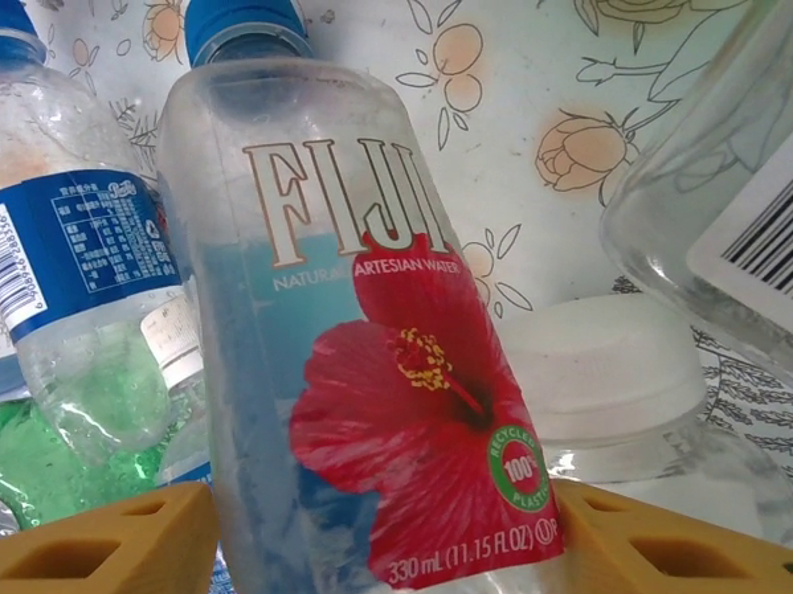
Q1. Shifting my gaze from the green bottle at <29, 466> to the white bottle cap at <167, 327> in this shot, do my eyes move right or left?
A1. right

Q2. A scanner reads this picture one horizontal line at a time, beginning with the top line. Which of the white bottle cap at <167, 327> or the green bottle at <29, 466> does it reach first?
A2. the white bottle cap

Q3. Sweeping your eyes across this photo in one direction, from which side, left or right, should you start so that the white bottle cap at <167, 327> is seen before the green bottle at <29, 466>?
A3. right

